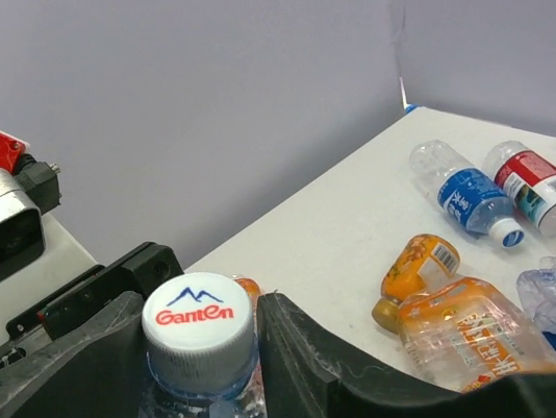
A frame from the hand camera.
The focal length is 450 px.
Question: If the fat orange bottle seen at (424, 267) stays put, does the white cap seen at (197, 321) need a nudge closer to the camera or farther from the camera to meet it?
Answer: farther

Question: Look at the fat orange bottle seen at (424, 267): is the white cap seen at (197, 321) to its left or its right in the photo?
Answer: left

Question: Does the white cap seen at (197, 321) measure narrower than 2 in?
Answer: yes

